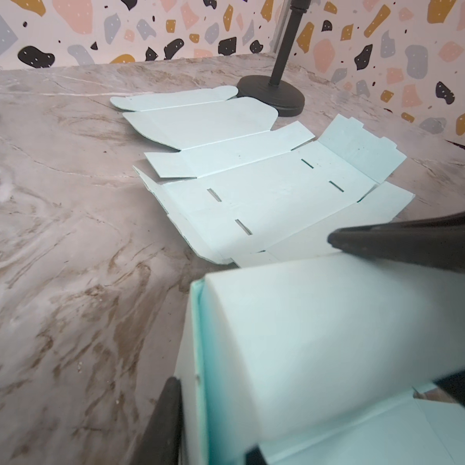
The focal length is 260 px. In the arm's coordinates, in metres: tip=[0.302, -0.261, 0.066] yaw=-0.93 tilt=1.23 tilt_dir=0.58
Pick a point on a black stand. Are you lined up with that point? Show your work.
Black stand: at (272, 91)
Where the gripper would land if it went straight down: (194, 395)
Offset right in the image ≈ 0.130 m
Offset up in the image ≈ 0.414 m
Image right, in the arm's axes = (cos(yaw), sin(yaw)) = (cos(-0.93), sin(-0.93)) = (0.598, -0.802)
Image up, in the arm's axes = (-sin(yaw), cos(yaw)) = (0.802, 0.598)
Move = offset right · image right + offset up · image up = 0.130 · (0.598, -0.802) + 0.414 · (0.802, 0.598) = (0.410, 0.143) m
Target = tip + move = (0.302, -0.261) + (0.410, 0.143) = (0.712, -0.118) m
Length of the move = √(0.410² + 0.143²) = 0.434 m
Lined up (within 0.02 m)? 0.434 ≥ 0.02, so no
